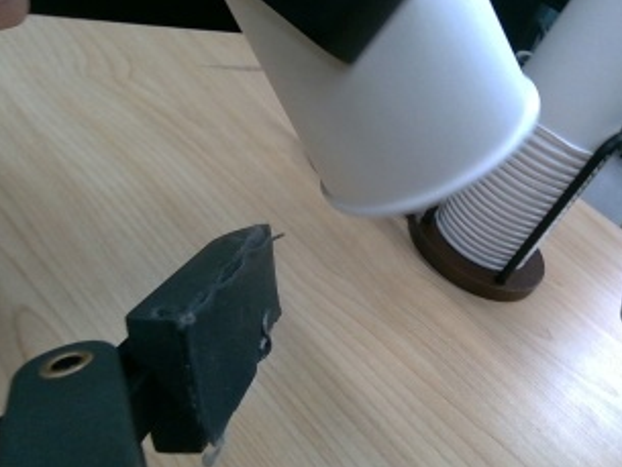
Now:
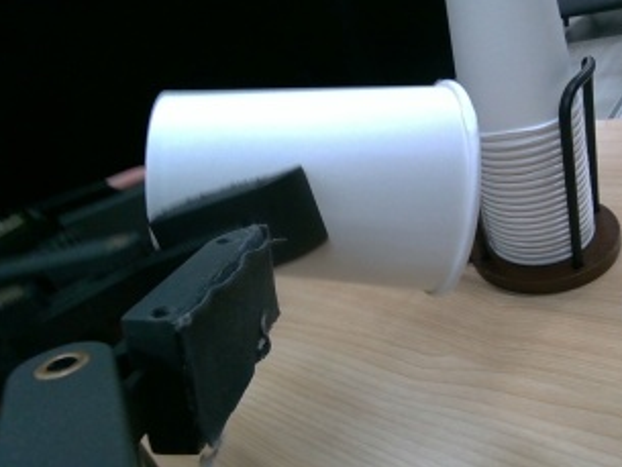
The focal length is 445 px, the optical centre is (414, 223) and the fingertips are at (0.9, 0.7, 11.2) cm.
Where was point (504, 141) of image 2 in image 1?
[541, 138]
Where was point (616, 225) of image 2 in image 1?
[542, 270]
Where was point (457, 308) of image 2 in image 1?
[374, 247]
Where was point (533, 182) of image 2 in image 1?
[527, 188]
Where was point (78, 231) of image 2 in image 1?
out of view
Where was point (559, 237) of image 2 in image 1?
[503, 248]
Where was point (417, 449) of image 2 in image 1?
[285, 355]
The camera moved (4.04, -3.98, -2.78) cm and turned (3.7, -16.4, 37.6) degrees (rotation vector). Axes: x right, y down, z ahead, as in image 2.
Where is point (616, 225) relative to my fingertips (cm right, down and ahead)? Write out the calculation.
In image 1: (542, 270)
Lens distortion: small
With the camera's turn undone = (542, 270) rotated by (-3.7, 16.4, -37.6) degrees = (700, 161)
Parallax in x = 700 − 616 = 84 px
Pixels from centre = 700 − 414 = 286 px
Depth = (focal length × move right − pixels from centre × move ahead) ÷ parallax = (445 × 4.04 − 286 × (-2.78)) ÷ 84 = (1797.8 − (-795.08)) ÷ 84 = 2592.88 ÷ 84 = 30.9 cm
Right of the camera = (x − centre x) × depth ÷ focal length = (616 − 414) × 30.9 ÷ 445 = 14.0 cm
Down from the camera = (y − centre y) × depth ÷ focal length = (225 − 223) × 30.9 ÷ 445 = 0.1 cm
From the fingertips = (right, down, depth) − fingertips = (14.0, 0.1, 30.9) − (0.9, 0.7, 11.2) = (13.1, -0.6, 19.7) cm
Between the fingers? no
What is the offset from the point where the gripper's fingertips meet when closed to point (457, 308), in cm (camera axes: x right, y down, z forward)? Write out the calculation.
In image 1: (374, 247)
Lens distortion: small
With the camera's turn undone = (374, 247) rotated by (-3.7, 16.4, -37.6) degrees = (527, 254)
Parallax in x = 527 − 457 = 70 px
Pixels from centre = 527 − 414 = 113 px
Depth = (focal length × move right − pixels from centre × move ahead) ÷ parallax = (445 × 4.04 − 113 × (-2.78)) ÷ 70 = (1797.8 − (-314.14)) ÷ 70 = 2111.94 ÷ 70 = 30.2 cm
Right of the camera = (x − centre x) × depth ÷ focal length = (457 − 414) × 30.2 ÷ 445 = 2.9 cm
Down from the camera = (y − centre y) × depth ÷ focal length = (308 − 223) × 30.2 ÷ 445 = 5.8 cm
From the fingertips = (right, down, depth) − fingertips = (2.9, 5.8, 30.2) − (0.9, 0.7, 11.2) = (2.0, 5.1, 19.0) cm
Between the fingers? no
